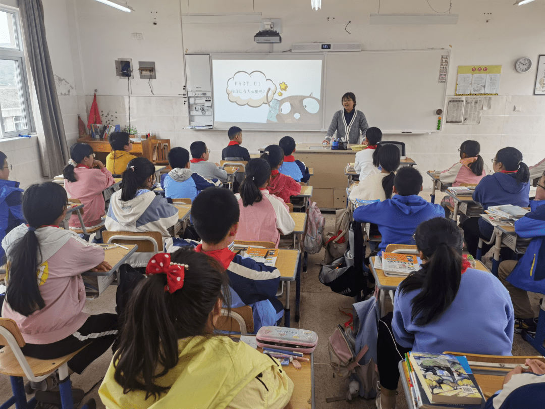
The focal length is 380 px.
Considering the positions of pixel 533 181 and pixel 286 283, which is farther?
pixel 533 181

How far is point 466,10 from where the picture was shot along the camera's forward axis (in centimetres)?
592

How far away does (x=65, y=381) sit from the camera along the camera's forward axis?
169 centimetres

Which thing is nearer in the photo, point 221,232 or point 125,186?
point 221,232

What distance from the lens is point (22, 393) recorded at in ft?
6.06

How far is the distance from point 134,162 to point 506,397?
2347mm

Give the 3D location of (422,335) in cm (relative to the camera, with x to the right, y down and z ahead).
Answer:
(57, 50, 145)

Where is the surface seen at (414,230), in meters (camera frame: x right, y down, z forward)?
(0.93, 0.17, 2.49)

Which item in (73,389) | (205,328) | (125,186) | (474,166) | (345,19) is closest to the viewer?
(205,328)

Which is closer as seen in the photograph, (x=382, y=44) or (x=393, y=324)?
(x=393, y=324)

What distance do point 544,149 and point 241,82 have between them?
17.1 feet

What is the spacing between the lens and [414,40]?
6.10 metres

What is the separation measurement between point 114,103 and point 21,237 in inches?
230

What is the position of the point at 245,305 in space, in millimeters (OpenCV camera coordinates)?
(-116, 434, 1642)

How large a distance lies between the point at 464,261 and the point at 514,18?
6131mm

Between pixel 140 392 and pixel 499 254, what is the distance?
3083 millimetres

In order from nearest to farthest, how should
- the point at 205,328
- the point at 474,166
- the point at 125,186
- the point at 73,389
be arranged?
1. the point at 205,328
2. the point at 73,389
3. the point at 125,186
4. the point at 474,166

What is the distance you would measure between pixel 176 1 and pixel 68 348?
242 inches

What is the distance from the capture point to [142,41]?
6574mm

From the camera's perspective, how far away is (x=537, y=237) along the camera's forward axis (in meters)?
2.41

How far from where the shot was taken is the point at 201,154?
13.9 ft

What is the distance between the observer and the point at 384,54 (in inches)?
242

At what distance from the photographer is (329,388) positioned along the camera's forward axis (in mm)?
2152
